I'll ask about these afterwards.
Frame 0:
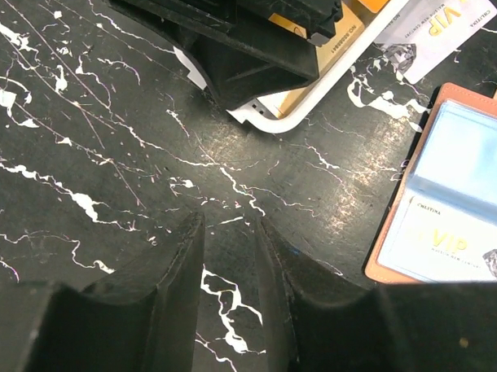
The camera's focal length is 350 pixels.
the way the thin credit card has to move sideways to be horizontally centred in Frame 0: left.
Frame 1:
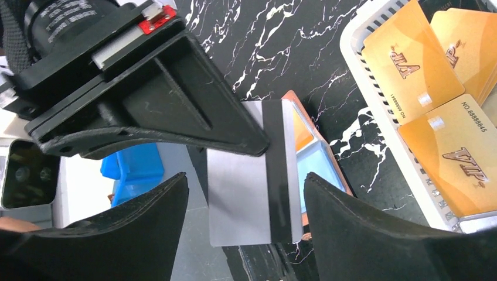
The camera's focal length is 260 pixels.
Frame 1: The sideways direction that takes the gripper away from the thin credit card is left.
